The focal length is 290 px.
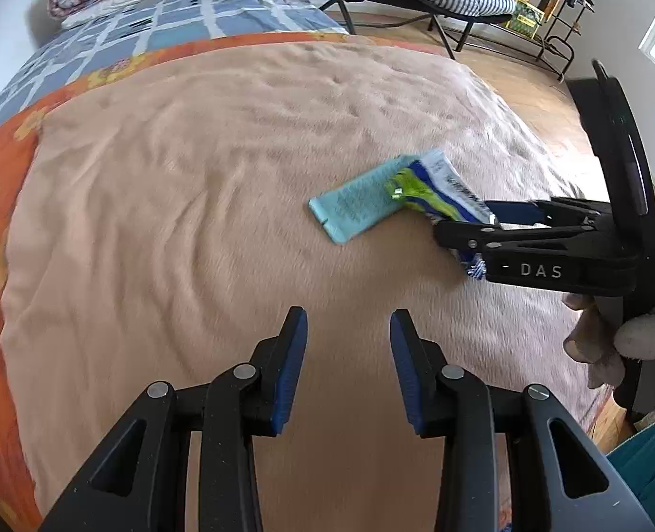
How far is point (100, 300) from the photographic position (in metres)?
0.141

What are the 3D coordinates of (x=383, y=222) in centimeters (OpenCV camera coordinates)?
(3.9, -3.0, 19.8)

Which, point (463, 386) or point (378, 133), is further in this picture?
point (378, 133)

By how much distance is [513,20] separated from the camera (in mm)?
1059

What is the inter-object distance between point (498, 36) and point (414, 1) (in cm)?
185.6

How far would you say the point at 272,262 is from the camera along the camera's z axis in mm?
172

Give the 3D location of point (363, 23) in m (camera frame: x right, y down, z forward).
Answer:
(0.176, -1.318, 1.182)

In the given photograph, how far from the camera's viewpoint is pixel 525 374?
0.164 metres

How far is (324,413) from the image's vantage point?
141mm

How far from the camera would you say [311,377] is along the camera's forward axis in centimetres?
14.9

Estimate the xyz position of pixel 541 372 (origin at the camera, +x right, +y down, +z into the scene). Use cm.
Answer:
(15.9, 8.5, 16.7)

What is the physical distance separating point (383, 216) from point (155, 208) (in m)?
0.159

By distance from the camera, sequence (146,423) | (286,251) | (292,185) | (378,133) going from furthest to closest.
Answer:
(378,133)
(292,185)
(286,251)
(146,423)

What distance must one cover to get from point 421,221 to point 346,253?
0.065 meters

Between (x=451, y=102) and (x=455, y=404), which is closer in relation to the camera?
(x=455, y=404)

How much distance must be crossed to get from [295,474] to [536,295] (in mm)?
218

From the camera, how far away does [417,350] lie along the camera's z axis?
0.085 meters

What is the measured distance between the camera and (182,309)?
0.151 m

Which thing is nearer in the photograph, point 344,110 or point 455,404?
point 455,404

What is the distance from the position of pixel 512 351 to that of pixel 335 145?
208mm

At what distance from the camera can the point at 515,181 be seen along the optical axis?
10.10 inches

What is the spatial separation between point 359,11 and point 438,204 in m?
1.848

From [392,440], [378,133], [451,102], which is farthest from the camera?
[451,102]
